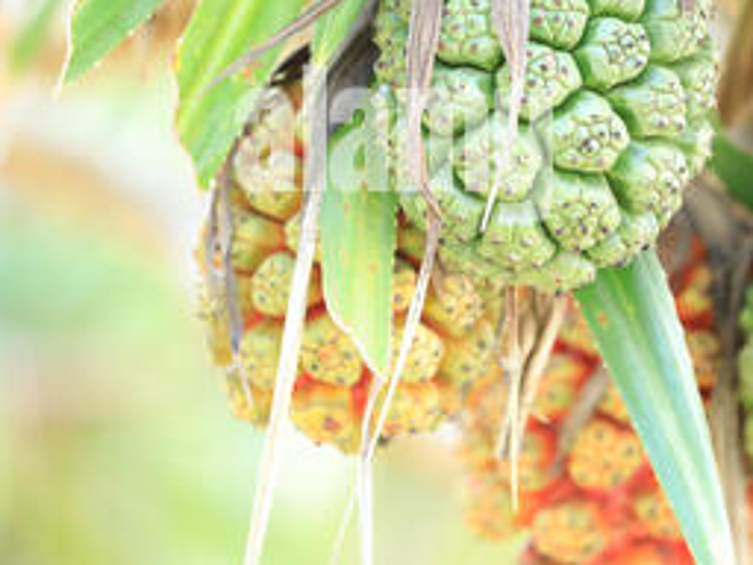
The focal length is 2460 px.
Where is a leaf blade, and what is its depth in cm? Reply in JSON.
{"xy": [663, 404], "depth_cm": 123.9}
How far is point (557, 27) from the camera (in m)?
1.143
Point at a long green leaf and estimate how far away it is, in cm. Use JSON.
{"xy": [342, 192], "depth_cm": 122.4}
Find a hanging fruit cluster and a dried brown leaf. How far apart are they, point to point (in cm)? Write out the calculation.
Hanging fruit cluster: pixel (325, 336), depth ~ 130.6 cm
Dried brown leaf: pixel (513, 4), depth ~ 112.8 cm
Gap in the image plane ~ 18.8 cm
Depth gap = 130.6 - 112.8 = 17.8 cm
Distance = sqrt(gap in the image plane**2 + depth gap**2) = sqrt(18.8**2 + 17.8**2) = 25.9 cm
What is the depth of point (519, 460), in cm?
153.4
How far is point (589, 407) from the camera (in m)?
1.538
